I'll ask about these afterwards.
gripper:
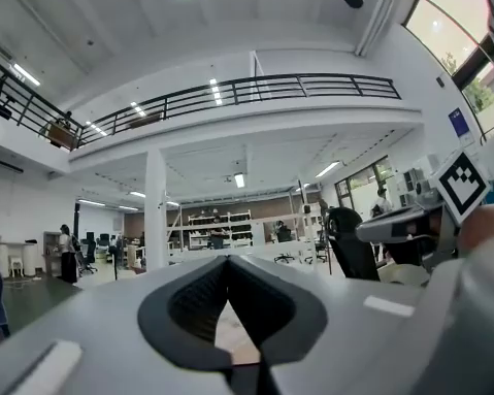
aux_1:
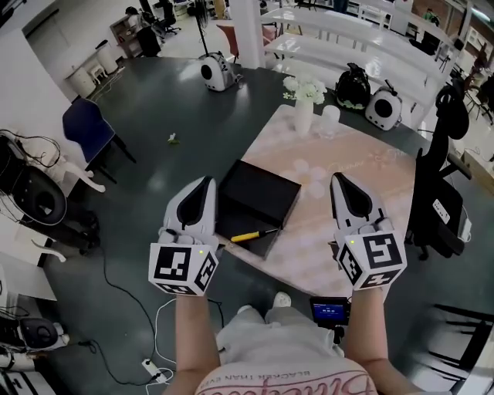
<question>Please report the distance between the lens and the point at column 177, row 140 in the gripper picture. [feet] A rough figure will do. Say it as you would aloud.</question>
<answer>Seven feet</answer>
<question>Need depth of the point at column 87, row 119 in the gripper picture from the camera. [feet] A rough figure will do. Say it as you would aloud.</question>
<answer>Fourteen feet</answer>
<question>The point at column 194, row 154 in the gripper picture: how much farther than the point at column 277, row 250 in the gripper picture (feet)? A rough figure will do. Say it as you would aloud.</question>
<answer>Three feet</answer>
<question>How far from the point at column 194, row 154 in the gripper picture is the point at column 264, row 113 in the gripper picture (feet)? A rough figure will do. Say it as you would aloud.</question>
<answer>Five feet</answer>
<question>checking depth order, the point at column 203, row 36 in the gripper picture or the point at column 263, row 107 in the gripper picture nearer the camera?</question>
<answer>The point at column 263, row 107 in the gripper picture</answer>
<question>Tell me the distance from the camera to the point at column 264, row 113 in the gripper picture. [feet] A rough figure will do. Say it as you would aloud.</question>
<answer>Seven feet</answer>
